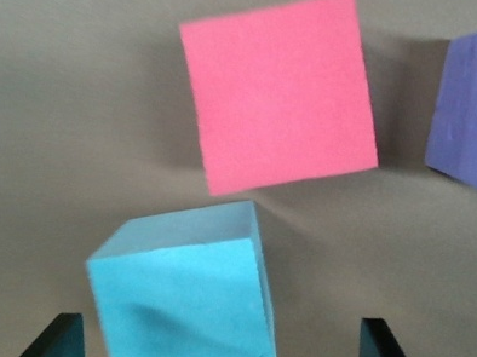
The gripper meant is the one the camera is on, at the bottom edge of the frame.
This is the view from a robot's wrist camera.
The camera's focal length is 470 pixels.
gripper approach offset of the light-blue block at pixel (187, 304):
0.007 m
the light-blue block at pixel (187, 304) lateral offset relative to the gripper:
Left: 0.013 m
